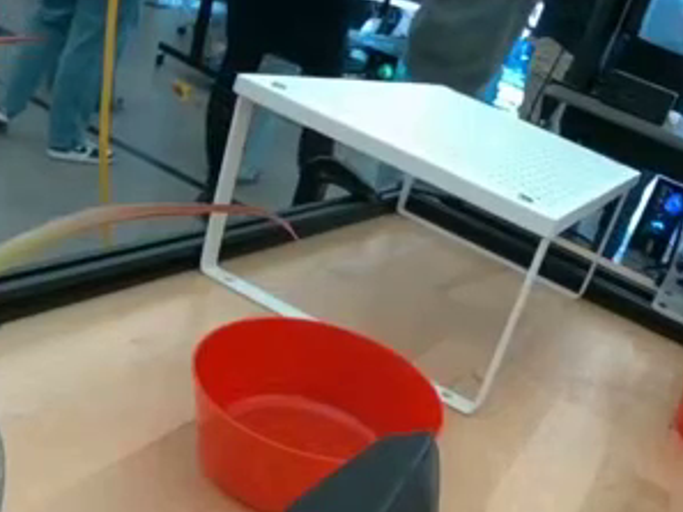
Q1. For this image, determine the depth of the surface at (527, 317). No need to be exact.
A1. Somewhere near 0.63 m.

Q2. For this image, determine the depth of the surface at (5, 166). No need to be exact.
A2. Somewhere near 2.53 m.

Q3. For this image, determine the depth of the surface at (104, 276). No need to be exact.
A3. Somewhere near 0.47 m.

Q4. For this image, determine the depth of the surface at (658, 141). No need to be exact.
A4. Somewhere near 1.04 m.

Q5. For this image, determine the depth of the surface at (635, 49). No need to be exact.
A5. Somewhere near 1.09 m.

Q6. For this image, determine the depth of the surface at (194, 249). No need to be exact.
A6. Somewhere near 0.53 m.

